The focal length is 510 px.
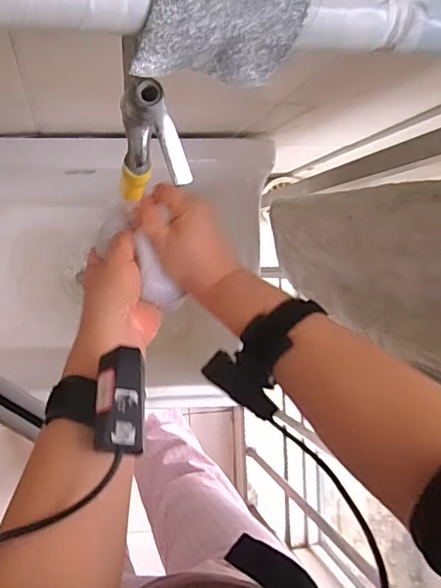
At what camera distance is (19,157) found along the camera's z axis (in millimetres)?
919

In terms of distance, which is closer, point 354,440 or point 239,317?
point 354,440

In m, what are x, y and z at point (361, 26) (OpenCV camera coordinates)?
(0.073, -0.150, 0.311)

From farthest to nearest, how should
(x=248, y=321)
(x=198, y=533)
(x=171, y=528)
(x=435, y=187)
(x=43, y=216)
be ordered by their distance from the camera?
(x=43, y=216) > (x=171, y=528) > (x=198, y=533) > (x=435, y=187) > (x=248, y=321)

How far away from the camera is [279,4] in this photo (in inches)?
11.19

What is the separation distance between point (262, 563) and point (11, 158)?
2.642ft

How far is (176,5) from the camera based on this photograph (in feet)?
0.858

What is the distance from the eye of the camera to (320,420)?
0.399m

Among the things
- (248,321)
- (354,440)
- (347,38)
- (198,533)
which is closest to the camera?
(347,38)

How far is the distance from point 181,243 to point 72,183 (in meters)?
0.649

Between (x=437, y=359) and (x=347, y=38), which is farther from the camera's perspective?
(x=437, y=359)

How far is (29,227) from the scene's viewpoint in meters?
0.973

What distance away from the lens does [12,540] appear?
296 millimetres

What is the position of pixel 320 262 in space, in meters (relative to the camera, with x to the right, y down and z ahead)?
(0.122, -0.043, 0.742)

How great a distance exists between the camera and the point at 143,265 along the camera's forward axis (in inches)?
17.19

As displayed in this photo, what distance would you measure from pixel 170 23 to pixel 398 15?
0.137 meters

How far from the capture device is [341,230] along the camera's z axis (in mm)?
679

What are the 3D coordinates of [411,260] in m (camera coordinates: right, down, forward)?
(0.184, -0.035, 0.585)

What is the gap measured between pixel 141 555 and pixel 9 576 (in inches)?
25.93

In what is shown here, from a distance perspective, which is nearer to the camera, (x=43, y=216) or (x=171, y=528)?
(x=171, y=528)

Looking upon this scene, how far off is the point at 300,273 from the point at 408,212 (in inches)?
9.81

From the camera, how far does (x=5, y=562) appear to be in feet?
0.942

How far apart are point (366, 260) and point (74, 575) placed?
0.486m
